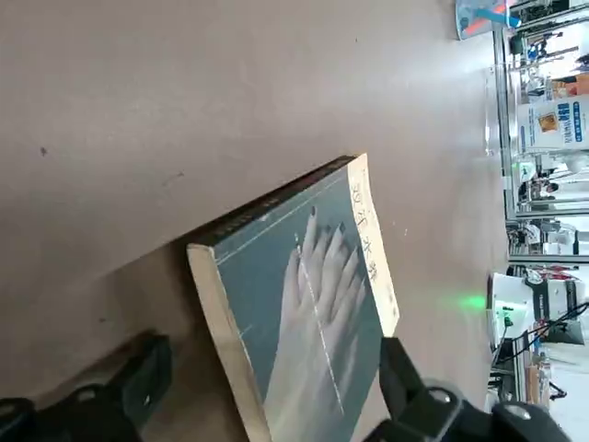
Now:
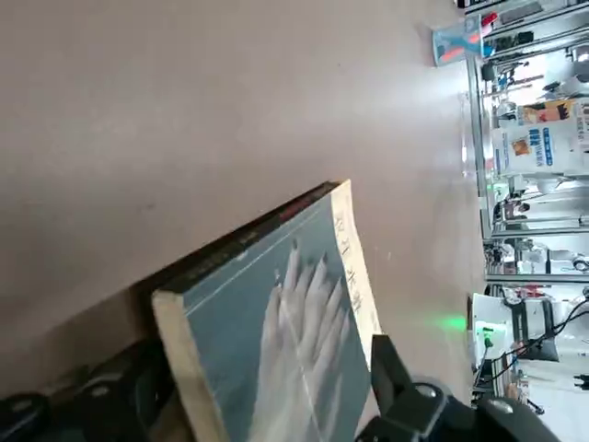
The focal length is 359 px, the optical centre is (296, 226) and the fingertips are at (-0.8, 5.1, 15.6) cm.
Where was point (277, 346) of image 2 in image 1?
[297, 302]
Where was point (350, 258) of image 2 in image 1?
[366, 228]
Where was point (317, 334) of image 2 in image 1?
[334, 295]
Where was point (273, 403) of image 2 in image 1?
[293, 353]
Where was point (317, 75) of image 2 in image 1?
[335, 51]
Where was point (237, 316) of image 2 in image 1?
[261, 271]
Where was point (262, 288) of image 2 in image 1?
[283, 249]
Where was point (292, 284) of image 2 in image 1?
[310, 247]
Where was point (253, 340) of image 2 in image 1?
[275, 295]
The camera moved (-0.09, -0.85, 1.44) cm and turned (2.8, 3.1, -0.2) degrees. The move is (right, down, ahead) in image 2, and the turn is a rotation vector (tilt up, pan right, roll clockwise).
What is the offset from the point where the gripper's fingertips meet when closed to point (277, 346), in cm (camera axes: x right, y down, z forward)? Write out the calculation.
In image 1: (297, 302)
Lens distortion: small
Corrected for the turn = (297, 302) rotated by (-2.8, -3.1, 0.2) degrees = (277, 321)
Shift in y = 321 - 346 = -25 px
Pixels from centre = 321 - 226 = 95 px
Depth = (focal length × move down - pixels from centre × move ahead) / shift = (359 × (-0.85) - 95 × 1.44) / (-25) = (-305.15 - 136.8) / (-25) = -441.95 / (-25) = 17.7 cm
Right of the camera = (x - centre x) × depth / focal length = (277 - 296) × 17.7 / 359 = -0.9 cm
Down from the camera = (y - centre y) × depth / focal length = (346 - 226) × 17.7 / 359 = 5.9 cm
Offset = (right, down, depth) - fingertips = (-0.9, 5.9, 17.7) - (-0.8, 5.1, 15.6) = (-0.1, 0.8, 2.1) cm
Would the fingertips close on that exact spot? no
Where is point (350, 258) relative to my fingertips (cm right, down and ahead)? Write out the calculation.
In image 1: (366, 228)
Lens distortion: small, but the point shifts too little to triangulate reliably
Estimated depth ≈ 28.1 cm
Right of the camera = (x - centre x) × depth / focal length = (350 - 296) × 28.1 / 359 = 4.2 cm
Down from the camera = (y - centre y) × depth / focal length = (258 - 226) × 28.1 / 359 = 2.5 cm
Offset = (right, down, depth) - fingertips = (4.2, 2.5, 28.1) - (-0.8, 5.1, 15.6) = (5.0, -2.6, 12.5) cm
Would the fingertips close on that exact spot? no
